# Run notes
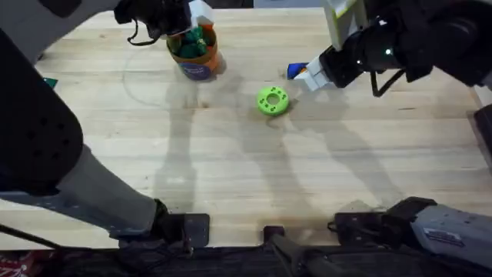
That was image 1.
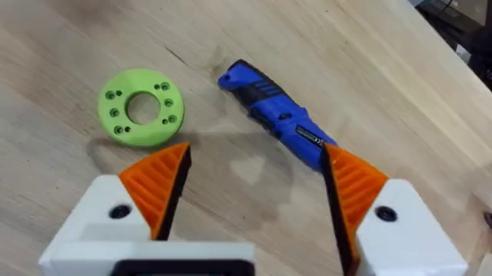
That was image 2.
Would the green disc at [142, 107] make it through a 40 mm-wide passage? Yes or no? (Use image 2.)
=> No
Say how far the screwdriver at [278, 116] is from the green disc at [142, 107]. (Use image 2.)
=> 155 mm
